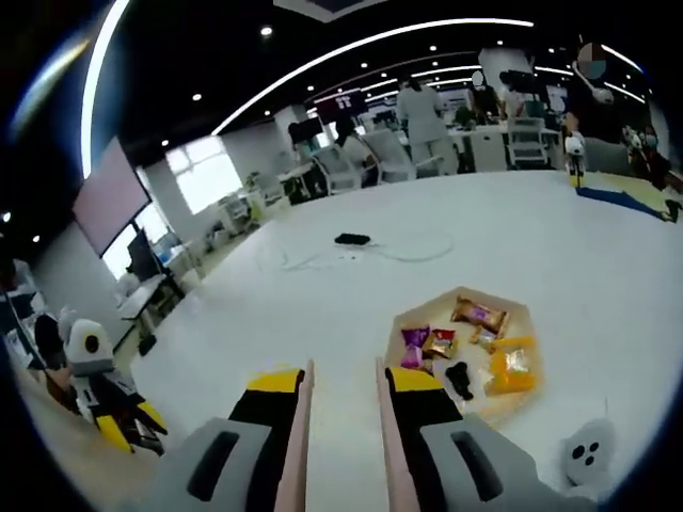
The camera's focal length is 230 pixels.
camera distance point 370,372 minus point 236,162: -451 centimetres.
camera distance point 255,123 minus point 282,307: 459 centimetres.
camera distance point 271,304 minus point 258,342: 10 centimetres.
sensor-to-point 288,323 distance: 43 centimetres.
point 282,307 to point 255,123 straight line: 658 centimetres.
